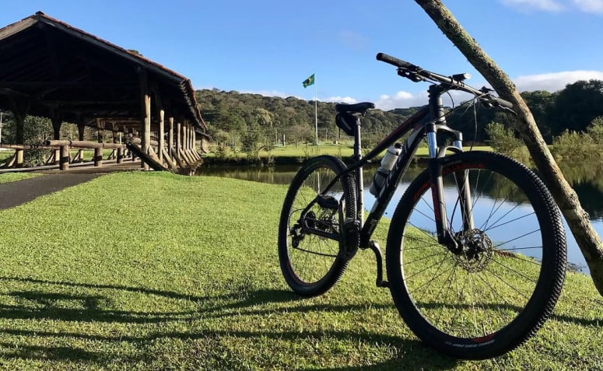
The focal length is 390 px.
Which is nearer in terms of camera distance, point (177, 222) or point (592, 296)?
point (592, 296)

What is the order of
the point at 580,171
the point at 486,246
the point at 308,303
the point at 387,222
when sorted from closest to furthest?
the point at 486,246 < the point at 308,303 < the point at 387,222 < the point at 580,171

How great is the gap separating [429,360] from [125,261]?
2766mm

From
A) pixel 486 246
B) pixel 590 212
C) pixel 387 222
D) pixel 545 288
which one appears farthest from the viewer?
pixel 590 212

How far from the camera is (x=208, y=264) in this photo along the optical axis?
3.51 metres

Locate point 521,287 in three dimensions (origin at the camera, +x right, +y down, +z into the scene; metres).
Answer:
(1.91, 0.88, 3.36)

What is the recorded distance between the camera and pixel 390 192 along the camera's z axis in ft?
7.05

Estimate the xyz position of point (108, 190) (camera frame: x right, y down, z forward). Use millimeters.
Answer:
(-3902, 110, 7844)

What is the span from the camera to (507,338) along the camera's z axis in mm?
1497

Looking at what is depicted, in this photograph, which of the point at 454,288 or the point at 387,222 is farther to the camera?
the point at 387,222

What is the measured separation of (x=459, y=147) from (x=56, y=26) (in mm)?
11224

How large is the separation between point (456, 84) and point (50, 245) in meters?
3.99

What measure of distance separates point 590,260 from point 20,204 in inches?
275

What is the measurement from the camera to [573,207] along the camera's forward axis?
2258 mm

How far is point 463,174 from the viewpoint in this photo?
1.86 metres

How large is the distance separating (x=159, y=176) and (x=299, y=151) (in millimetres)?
33312

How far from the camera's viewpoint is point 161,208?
6.39 meters

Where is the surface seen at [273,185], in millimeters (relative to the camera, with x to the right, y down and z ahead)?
(-916, 0, 12680)

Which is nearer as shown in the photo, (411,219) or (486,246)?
(486,246)

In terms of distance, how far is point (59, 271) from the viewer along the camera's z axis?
3.14 meters

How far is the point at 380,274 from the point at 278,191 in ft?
28.0

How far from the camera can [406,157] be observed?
204cm

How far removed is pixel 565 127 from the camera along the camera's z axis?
46438 mm
